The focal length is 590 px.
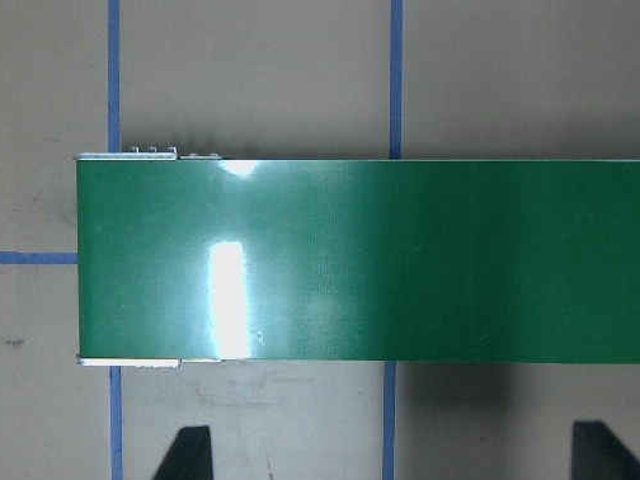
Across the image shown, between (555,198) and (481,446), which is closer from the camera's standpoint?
(555,198)

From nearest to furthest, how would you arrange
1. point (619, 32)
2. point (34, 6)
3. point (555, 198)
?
1. point (555, 198)
2. point (619, 32)
3. point (34, 6)

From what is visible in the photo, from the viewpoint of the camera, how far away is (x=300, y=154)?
0.502 metres

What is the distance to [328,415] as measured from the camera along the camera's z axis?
1.704ft

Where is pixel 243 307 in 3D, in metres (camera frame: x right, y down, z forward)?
(-0.057, 0.051, 0.445)

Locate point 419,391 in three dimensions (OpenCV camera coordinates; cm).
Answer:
(8.7, 13.2, 51.1)

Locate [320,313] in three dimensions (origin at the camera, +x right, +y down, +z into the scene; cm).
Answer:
(0.1, 5.4, 44.0)

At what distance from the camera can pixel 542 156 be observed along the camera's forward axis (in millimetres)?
487

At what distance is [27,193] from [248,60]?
226 mm

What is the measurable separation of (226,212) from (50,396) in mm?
253

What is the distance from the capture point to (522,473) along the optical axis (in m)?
0.511

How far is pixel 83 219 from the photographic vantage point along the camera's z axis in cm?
44.9

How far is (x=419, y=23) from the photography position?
1.593ft

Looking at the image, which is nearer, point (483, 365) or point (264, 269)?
point (264, 269)

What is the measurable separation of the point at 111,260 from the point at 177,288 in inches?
2.13

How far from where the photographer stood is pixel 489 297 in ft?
1.409

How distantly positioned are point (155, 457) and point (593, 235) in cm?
41.3

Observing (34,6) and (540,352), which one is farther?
(34,6)

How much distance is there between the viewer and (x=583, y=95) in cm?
48.1

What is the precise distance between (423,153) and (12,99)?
14.17 inches

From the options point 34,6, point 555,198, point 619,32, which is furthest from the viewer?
point 34,6

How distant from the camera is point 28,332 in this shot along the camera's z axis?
1.752 ft

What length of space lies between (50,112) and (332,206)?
0.271 m
